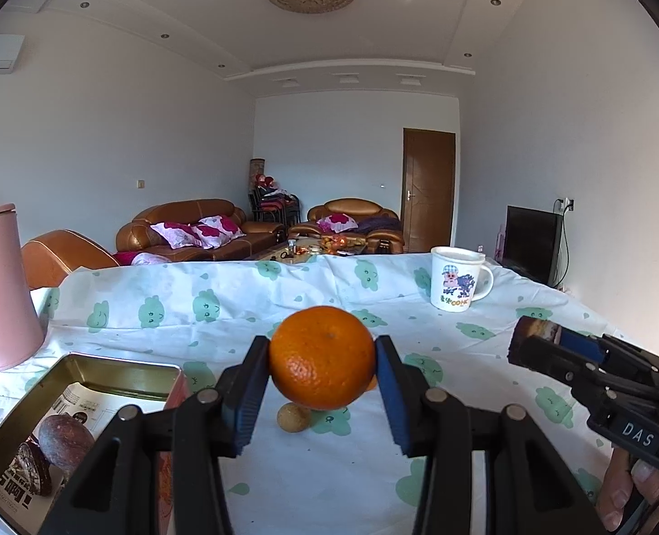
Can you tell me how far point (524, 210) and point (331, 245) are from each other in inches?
62.44

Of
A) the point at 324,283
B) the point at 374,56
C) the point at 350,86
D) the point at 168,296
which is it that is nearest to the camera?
the point at 168,296

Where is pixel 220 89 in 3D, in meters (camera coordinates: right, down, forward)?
(-1.627, -2.715, 3.354)

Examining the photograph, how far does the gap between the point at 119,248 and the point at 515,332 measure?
2858 millimetres

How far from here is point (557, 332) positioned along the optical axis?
12.2cm

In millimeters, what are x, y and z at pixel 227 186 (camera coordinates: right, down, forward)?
(-1568, -1261, 3946)

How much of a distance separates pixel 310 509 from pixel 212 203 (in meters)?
3.637

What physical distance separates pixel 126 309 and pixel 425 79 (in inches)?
176.10

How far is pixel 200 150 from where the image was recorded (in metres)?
3.222

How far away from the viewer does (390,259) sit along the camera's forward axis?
545 mm

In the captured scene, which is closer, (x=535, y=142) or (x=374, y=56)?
(x=535, y=142)

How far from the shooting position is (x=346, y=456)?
175 mm

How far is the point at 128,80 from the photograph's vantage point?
1.787 meters

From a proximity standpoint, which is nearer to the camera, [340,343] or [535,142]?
[340,343]

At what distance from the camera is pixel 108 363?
7.38 inches

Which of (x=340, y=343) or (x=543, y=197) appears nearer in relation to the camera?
(x=340, y=343)

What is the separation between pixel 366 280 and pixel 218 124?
4064 mm

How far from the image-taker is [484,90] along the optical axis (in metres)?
2.592

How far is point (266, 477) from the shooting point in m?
0.150

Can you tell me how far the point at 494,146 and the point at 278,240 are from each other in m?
3.017

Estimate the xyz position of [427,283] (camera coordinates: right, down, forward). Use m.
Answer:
(0.193, 0.031, 0.523)

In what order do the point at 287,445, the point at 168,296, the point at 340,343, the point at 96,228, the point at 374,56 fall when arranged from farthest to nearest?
the point at 374,56
the point at 96,228
the point at 168,296
the point at 287,445
the point at 340,343

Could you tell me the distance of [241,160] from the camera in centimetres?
426.3
